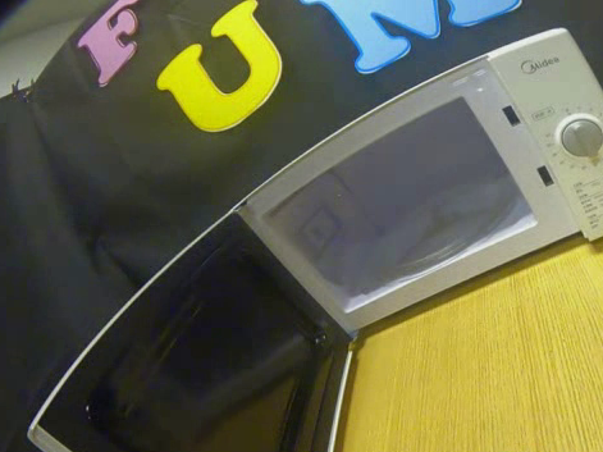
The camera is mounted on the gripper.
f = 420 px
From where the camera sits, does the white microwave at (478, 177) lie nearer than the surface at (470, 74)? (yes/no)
No.

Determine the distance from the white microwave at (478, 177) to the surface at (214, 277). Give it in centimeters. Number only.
26.7

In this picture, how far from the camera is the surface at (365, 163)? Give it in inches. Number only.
16.3

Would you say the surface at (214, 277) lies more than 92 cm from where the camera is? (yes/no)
No.

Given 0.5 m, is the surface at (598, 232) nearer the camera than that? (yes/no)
Yes.

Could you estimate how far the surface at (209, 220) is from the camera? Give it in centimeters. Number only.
100.8

